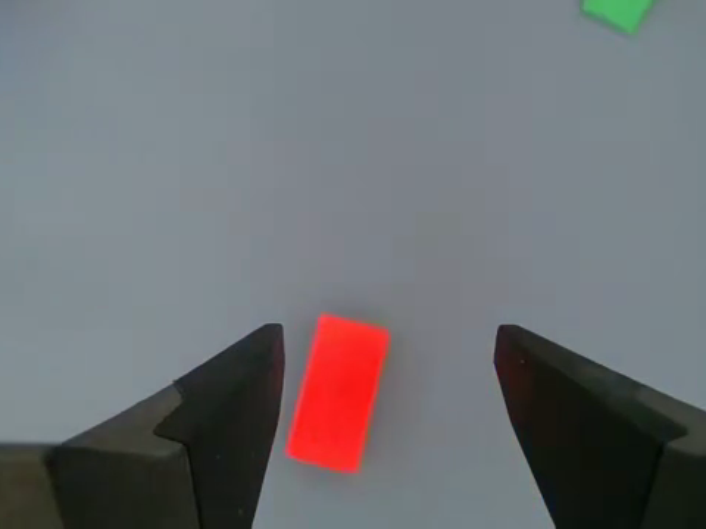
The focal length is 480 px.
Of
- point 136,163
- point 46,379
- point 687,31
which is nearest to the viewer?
point 46,379

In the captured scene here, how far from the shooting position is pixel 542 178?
0.788 ft

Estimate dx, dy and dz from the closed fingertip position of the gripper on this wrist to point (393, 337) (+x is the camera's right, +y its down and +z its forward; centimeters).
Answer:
(1.0, 1.4, 11.3)

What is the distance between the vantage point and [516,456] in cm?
21.5

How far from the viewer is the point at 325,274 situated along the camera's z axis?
227 millimetres

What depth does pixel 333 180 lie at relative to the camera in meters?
0.235

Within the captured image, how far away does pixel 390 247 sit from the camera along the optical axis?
0.230 m

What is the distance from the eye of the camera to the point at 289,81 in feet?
0.800

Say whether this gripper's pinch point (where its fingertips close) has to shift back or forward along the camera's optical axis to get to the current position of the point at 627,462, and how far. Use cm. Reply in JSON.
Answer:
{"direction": "back", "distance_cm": 4.5}

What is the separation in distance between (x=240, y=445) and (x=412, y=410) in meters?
0.152

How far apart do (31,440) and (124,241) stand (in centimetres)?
9.7

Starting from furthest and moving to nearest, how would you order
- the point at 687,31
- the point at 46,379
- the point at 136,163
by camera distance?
the point at 687,31, the point at 136,163, the point at 46,379

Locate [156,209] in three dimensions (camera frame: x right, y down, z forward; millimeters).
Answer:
(-95, -27, 228)

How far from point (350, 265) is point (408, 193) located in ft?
0.151

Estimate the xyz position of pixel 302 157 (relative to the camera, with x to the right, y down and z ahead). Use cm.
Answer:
(-2.5, -5.3, 23.7)

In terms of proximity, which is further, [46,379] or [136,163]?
[136,163]

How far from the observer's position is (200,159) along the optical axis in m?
0.234

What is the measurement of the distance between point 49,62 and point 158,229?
0.350 feet

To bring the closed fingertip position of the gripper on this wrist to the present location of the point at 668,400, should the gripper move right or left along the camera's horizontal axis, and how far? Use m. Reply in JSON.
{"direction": "right", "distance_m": 0.037}

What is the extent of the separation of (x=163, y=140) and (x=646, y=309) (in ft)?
0.821

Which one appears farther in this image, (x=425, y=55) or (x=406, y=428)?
(x=425, y=55)

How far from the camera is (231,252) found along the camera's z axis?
22.6 centimetres

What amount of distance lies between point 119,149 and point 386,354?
164 mm

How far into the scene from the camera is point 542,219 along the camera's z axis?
9.31 inches

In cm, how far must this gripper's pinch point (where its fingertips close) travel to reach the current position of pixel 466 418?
12.6

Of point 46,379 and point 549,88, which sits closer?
point 46,379

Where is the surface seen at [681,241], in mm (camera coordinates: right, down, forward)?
(164, -11, 238)
